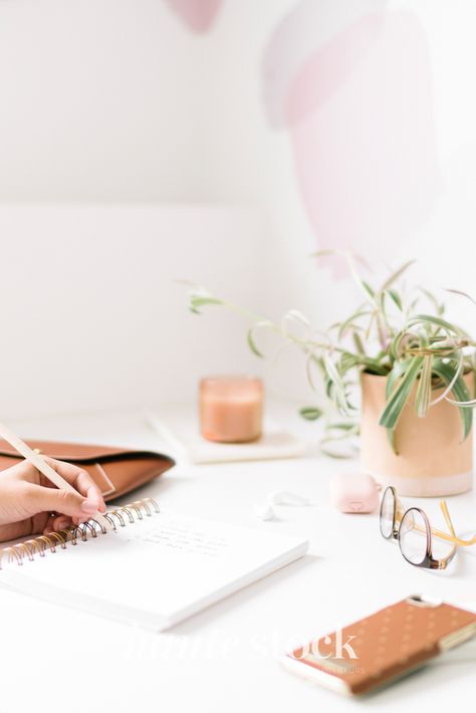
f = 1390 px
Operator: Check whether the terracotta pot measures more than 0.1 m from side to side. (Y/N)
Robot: Y
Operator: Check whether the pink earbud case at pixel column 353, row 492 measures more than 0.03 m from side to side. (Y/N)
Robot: Y
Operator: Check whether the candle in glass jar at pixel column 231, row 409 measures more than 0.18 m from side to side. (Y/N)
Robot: N
